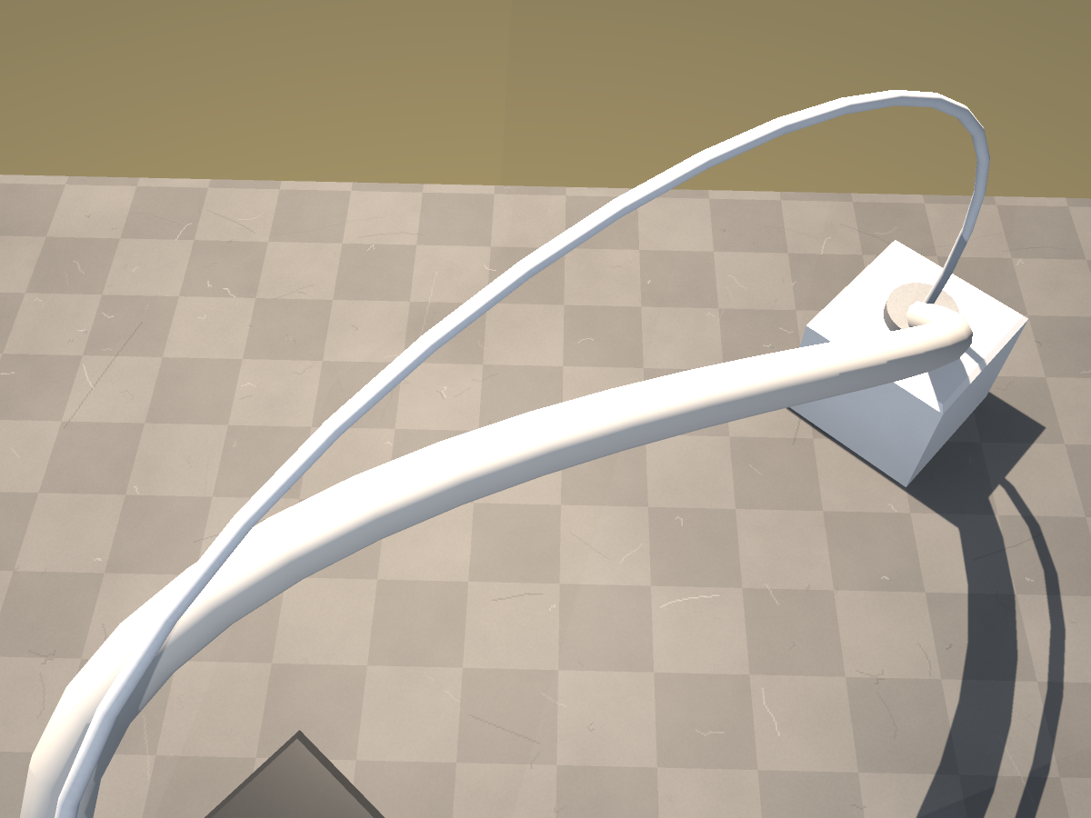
The distance between the lens and the point at (665, 152) is 181.0 centimetres.
The distance between the lens and the point at (105, 653) is 20.1 centimetres.
The distance between the lens and the point at (299, 509) is 20.7 centimetres.
